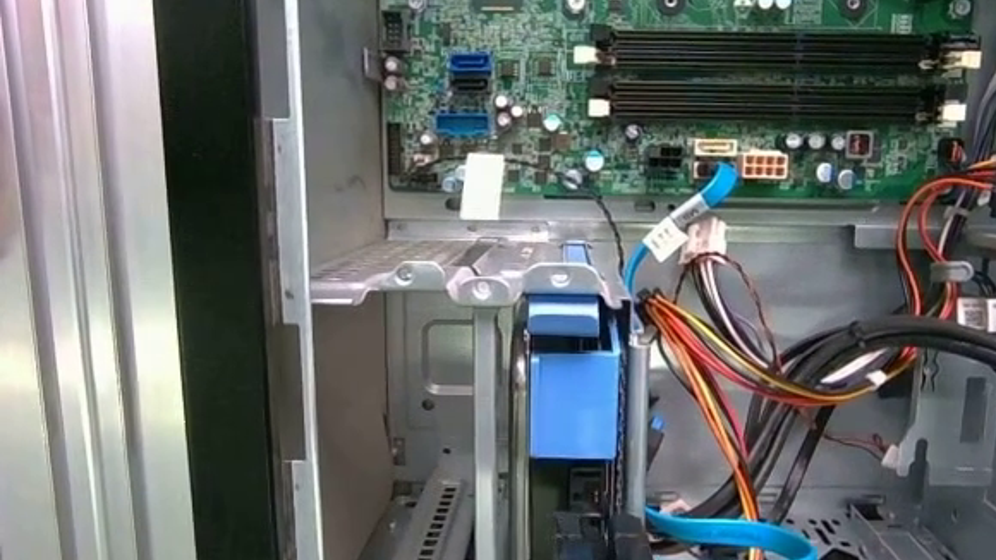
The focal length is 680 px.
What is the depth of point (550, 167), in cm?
29.5
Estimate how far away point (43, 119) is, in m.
0.316
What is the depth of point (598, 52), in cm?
26.9
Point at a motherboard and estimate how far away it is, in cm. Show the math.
Position in the image: (624, 26)
Edge pixels: (383, 29), (969, 29)
Size in the image = 969 - 383 = 586 px
Real size: about 24.5 cm
Depth = focal length * real size / size in the image = 680 * 24.5 / 586 = 28.4 cm
